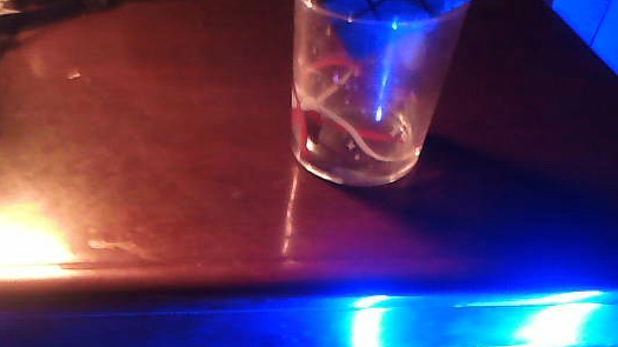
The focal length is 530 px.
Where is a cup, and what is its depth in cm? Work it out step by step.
Position in the image: (371, 69)
Endpoints: (293, 78), (439, 90)
Span in pixels = √((439 - 293)² + (90 - 78)²) = 146 px
Physical span ≈ 7.2 cm
Depth = focal length × physical span / span in pixels = 530 × 7.2 / 146 = 26.1 cm
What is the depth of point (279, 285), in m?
0.245
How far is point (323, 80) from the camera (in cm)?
25.5
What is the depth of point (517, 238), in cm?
26.3
